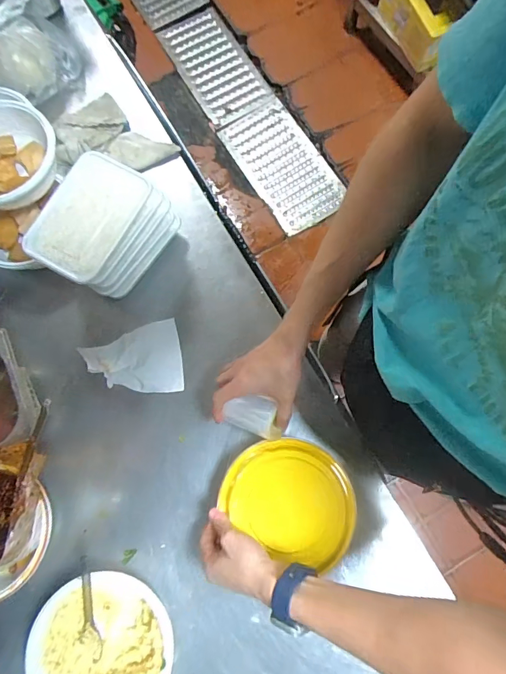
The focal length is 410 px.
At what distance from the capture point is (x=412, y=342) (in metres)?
0.365

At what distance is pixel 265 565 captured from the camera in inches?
17.46

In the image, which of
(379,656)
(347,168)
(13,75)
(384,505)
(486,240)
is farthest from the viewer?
(347,168)

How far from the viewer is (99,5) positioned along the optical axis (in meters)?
1.178

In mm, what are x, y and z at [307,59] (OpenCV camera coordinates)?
(222, -1129, 1689)

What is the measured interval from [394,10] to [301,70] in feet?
1.259

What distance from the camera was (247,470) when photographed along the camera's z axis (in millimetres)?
525

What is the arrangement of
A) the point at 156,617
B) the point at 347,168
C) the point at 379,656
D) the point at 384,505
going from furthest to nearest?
the point at 347,168 → the point at 384,505 → the point at 156,617 → the point at 379,656

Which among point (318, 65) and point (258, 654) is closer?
point (258, 654)

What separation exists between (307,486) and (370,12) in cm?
175.7

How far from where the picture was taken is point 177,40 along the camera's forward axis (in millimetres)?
1631

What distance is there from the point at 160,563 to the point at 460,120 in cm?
60.1

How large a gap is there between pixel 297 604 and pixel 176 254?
20.35 inches

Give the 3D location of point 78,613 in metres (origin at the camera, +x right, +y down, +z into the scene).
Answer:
(-0.230, 0.364, 0.546)

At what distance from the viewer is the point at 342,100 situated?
1576 mm

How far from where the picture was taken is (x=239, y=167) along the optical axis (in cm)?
161.6

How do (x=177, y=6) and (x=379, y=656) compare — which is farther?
(x=177, y=6)

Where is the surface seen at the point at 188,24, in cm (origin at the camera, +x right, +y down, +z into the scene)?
(-25.7, -124.2, 164.6)

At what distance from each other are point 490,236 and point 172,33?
72.40 inches

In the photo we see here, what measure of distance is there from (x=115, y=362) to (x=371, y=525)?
43.3 centimetres

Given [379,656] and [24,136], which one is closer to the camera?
[379,656]

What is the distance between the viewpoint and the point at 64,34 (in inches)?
28.56

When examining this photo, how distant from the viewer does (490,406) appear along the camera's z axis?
12.42 inches
